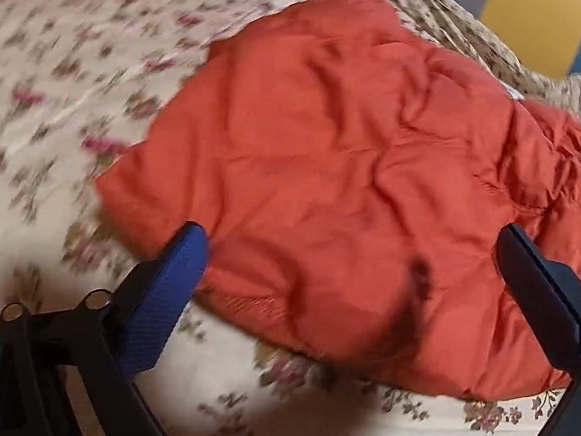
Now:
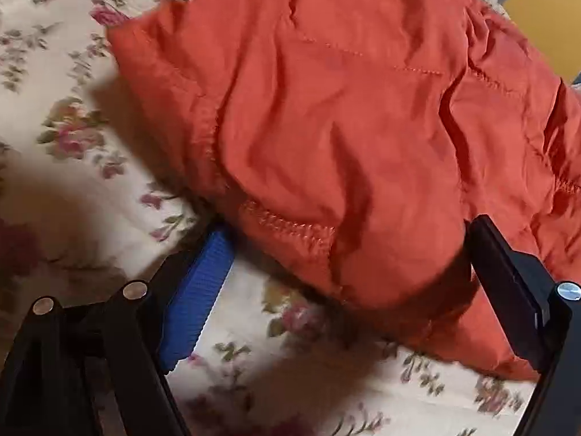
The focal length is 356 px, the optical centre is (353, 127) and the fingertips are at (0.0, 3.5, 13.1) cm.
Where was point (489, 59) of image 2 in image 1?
[425, 112]
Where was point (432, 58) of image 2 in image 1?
[355, 137]
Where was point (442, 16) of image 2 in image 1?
[365, 92]
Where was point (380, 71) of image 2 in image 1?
[306, 164]
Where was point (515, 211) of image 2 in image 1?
[468, 247]
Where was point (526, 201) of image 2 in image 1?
[478, 236]
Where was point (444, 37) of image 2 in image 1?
[366, 113]
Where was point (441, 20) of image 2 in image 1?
[363, 96]
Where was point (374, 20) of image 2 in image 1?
[297, 119]
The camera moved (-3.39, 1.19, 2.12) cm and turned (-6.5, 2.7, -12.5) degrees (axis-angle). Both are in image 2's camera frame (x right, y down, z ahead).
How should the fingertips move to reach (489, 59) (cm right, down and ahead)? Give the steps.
Same point in image 1: (425, 112)
Lens distortion: too large to triangulate
Estimated depth ≈ 15.6 cm
Right of the camera ≈ 6.4 cm
Down from the camera ≈ -3.2 cm
From the fingertips = (right, down, depth) − fingertips = (6.4, -3.2, 15.6) − (0.0, 3.5, 13.1) = (6.4, -6.7, 2.5) cm
Would closing now pinch that exact spot? no
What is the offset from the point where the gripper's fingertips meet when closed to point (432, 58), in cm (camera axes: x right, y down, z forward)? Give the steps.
Same point in image 1: (355, 137)
Lens distortion: small
With the camera's turn undone = (355, 137) rotated by (6.5, -2.7, 12.5) degrees = (340, 95)
Shift in x = 340 − 432 = -92 px
Pixels from centre = 340 − 353 = -13 px
Depth = (focal length × move right − pixels from centre × move ahead) / shift = (356 × (-3.39) − (-13) × 2.12) / (-92) = (-1206.84 − (-27.56)) / (-92) = -1179.28 / (-92) = 12.8 cm
Right of the camera = (x − centre x) × depth / focal length = (432 − 353) × 12.8 / 356 = 2.8 cm
Down from the camera = (y − centre y) × depth / focal length = (58 − 127) × 12.8 / 356 = -2.5 cm
From the fingertips = (right, down, depth) − fingertips = (2.8, -2.5, 12.8) − (0.0, 3.5, 13.1) = (2.8, -6.0, -0.3) cm
Would closing now pinch that exact spot? no
